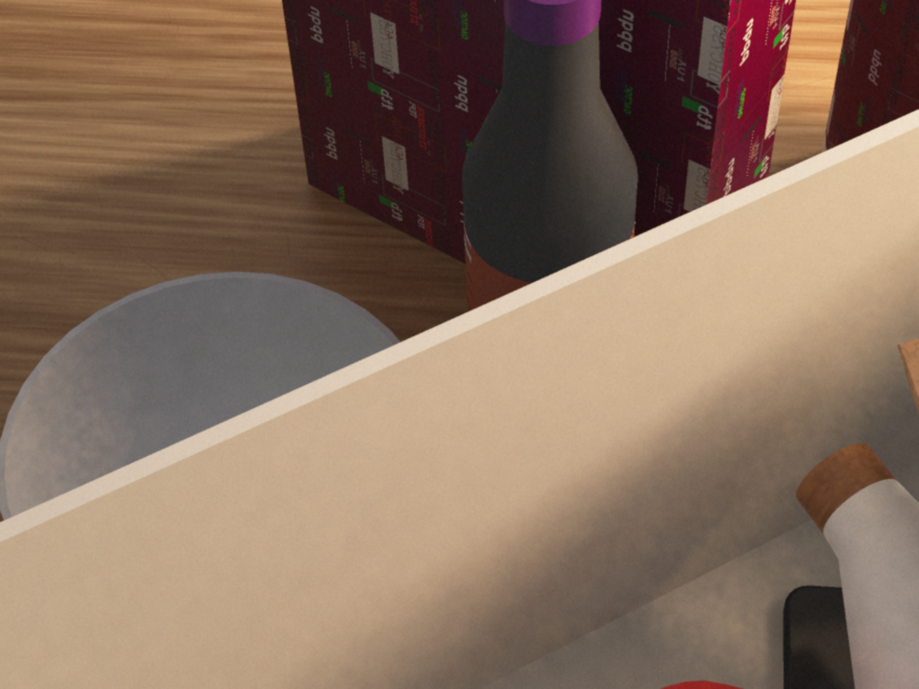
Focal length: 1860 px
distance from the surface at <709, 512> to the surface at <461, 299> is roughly 6.7 inches
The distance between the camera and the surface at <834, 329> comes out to 23.7 inches.
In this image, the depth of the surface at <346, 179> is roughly 31.4 inches.
